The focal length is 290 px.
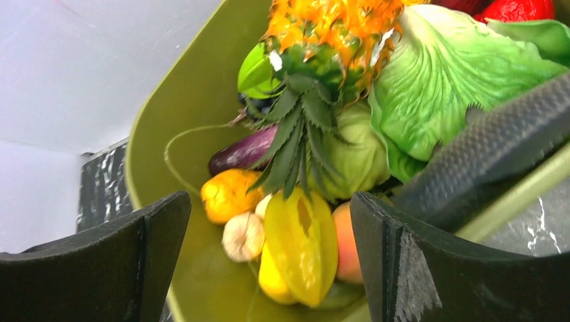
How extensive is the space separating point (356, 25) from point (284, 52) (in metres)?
0.05

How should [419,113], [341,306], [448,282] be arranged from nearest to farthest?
[448,282] < [419,113] < [341,306]

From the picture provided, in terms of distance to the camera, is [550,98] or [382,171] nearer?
[550,98]

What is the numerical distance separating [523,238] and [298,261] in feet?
0.66

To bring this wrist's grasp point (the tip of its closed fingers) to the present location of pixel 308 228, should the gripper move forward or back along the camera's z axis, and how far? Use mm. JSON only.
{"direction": "forward", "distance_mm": 76}

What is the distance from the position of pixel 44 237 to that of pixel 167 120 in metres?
0.52

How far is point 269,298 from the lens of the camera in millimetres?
268

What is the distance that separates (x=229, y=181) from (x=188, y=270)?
0.10 meters

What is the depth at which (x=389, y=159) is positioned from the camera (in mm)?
223

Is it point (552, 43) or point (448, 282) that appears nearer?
point (448, 282)

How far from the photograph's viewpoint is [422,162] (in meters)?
0.22

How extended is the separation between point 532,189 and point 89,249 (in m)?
0.17

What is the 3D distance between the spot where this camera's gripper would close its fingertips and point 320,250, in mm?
89

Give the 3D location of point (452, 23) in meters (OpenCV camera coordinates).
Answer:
(0.131, -0.110, 0.226)

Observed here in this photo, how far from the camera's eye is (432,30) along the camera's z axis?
0.22m

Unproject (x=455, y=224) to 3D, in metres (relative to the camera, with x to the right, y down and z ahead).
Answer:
(0.094, 0.033, 0.160)

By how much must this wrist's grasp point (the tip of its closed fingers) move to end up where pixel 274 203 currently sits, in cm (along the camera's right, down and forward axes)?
(-0.1, 1.7, 10.3)

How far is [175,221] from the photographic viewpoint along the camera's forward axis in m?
0.13

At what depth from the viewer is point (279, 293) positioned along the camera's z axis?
24.0cm

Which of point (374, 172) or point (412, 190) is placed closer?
point (412, 190)

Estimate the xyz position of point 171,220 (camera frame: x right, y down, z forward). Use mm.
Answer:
(-48, 24, 124)

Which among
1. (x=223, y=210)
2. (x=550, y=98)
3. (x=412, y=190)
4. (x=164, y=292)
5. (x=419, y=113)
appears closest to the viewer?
(x=164, y=292)

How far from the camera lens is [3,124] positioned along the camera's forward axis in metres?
0.55

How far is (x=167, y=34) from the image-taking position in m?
0.40

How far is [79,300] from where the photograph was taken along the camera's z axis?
0.216 ft

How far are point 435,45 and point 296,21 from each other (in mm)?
107

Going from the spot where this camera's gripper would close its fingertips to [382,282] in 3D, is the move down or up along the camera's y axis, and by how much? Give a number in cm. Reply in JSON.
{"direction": "down", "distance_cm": 2.6}
